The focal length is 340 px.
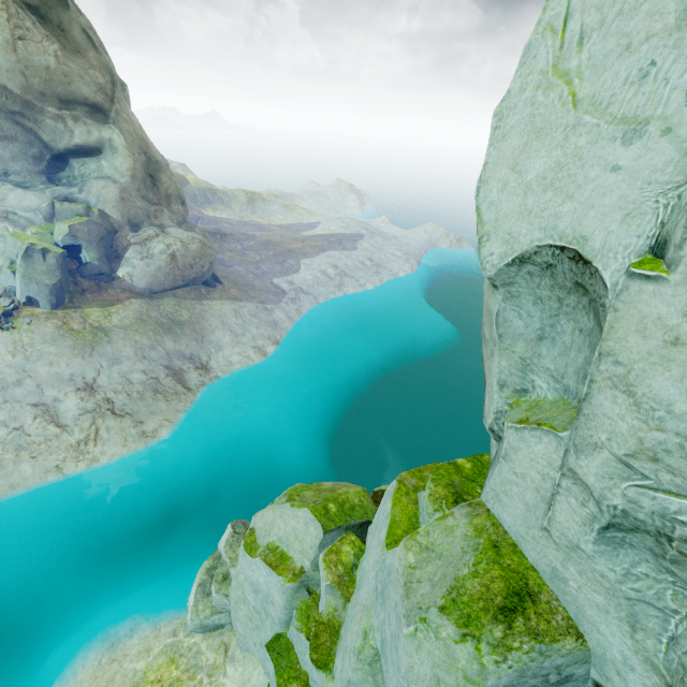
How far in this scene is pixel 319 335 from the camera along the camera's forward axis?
37594mm

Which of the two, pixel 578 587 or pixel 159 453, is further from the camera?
pixel 159 453

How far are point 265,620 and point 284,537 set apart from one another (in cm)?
288

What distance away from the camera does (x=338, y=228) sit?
58.4 meters

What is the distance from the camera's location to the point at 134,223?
2947cm

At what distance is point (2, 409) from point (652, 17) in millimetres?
29037

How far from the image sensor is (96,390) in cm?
2270

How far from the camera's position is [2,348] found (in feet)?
70.1

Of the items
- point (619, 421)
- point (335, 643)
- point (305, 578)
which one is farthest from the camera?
point (305, 578)

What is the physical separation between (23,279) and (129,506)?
16.4m

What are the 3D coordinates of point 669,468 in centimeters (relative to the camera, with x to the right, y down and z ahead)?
(186, 71, 196)

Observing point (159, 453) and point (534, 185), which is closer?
point (534, 185)

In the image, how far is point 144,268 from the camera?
91.2 ft

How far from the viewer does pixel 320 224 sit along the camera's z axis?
6112 centimetres

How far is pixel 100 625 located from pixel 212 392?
1521 cm

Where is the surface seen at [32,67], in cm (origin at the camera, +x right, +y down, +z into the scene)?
(-2310, -2054, 2553)

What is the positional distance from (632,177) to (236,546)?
53.0 ft

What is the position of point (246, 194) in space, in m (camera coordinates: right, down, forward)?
(-18.12, -27.73, 64.06)

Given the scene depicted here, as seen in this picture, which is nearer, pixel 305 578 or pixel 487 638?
pixel 487 638

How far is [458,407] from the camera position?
42.9 meters

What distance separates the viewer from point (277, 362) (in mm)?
31922

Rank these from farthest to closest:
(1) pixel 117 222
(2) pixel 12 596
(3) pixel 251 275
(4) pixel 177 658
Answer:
(3) pixel 251 275 → (1) pixel 117 222 → (2) pixel 12 596 → (4) pixel 177 658

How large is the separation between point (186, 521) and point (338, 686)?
65.4 feet
